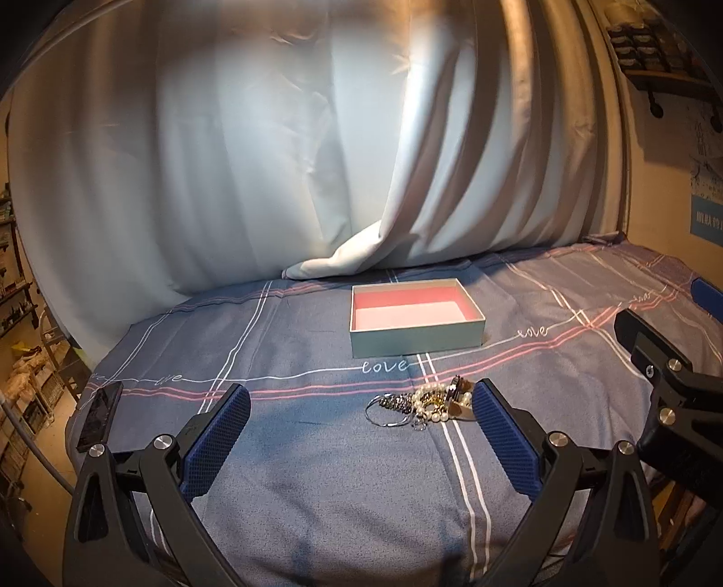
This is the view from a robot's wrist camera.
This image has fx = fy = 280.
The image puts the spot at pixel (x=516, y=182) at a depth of 53 centimetres.
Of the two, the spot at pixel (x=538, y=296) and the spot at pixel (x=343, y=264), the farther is the spot at pixel (x=343, y=264).
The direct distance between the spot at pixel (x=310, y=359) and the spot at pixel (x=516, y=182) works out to 59 centimetres.
